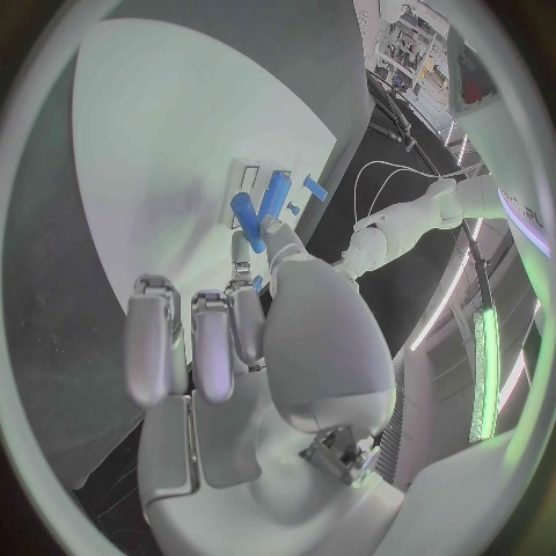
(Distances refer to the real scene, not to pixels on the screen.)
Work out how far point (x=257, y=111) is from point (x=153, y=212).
10.0 cm
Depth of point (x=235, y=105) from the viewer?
8.3 cm
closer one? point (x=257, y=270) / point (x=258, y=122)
Point (x=258, y=122)
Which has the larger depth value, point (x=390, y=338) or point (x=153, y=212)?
Point (x=390, y=338)
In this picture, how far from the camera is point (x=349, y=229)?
70.0 cm
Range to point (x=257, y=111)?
10.0 cm
